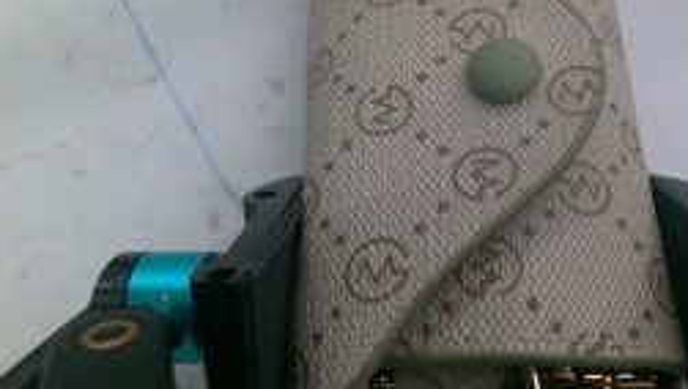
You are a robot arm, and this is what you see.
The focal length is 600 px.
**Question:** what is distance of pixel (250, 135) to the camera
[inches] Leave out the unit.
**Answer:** 5.6

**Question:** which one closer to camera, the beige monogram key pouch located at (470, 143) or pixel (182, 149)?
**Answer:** beige monogram key pouch located at (470, 143)

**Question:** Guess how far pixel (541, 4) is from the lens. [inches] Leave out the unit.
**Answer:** 3.5

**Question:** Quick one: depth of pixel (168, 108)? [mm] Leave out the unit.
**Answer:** 148

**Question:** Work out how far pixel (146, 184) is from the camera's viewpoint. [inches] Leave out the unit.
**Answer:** 5.5

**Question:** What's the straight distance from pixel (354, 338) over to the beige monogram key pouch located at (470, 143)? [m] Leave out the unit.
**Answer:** 0.031

